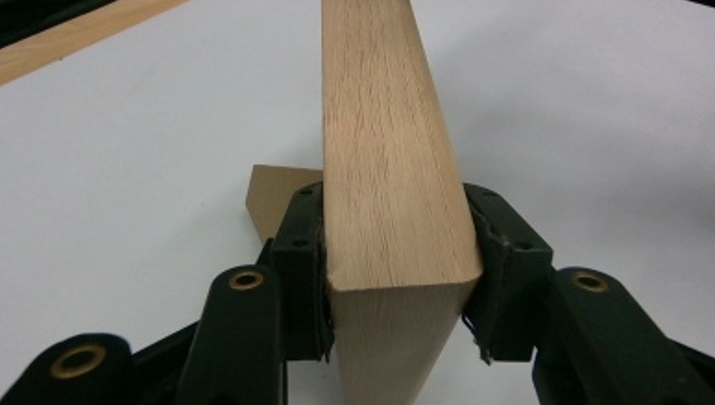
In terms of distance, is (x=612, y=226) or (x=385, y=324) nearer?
(x=385, y=324)

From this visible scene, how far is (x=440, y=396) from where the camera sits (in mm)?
168

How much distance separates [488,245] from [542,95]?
0.849 feet

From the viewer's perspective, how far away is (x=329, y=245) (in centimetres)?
6.6

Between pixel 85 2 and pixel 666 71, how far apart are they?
2.052 m

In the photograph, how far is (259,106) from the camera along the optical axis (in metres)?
0.280

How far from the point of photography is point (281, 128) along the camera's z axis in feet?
0.874

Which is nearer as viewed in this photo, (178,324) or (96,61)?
(178,324)

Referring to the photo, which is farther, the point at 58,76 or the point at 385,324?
the point at 58,76

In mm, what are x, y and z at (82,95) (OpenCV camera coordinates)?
(-199, -78, 288)

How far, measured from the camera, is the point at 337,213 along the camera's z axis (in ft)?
0.227

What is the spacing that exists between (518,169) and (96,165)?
26.0cm

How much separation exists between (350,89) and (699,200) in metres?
0.245

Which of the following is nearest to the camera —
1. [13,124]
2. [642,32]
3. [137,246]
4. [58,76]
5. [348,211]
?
[348,211]

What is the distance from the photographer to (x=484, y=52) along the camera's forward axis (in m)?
0.319

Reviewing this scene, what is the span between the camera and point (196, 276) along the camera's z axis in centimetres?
20.2

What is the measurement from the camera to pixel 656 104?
282 mm

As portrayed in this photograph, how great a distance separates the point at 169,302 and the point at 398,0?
0.548 feet

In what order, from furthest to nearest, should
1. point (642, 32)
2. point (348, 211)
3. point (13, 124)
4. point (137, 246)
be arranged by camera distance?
point (642, 32) → point (13, 124) → point (137, 246) → point (348, 211)

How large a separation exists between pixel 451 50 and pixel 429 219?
0.945ft

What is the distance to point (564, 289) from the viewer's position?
61mm

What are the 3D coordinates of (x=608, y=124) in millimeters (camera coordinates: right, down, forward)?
(169, -52, 269)

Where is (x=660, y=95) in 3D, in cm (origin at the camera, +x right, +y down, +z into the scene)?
(21.9, -7.7, 28.8)
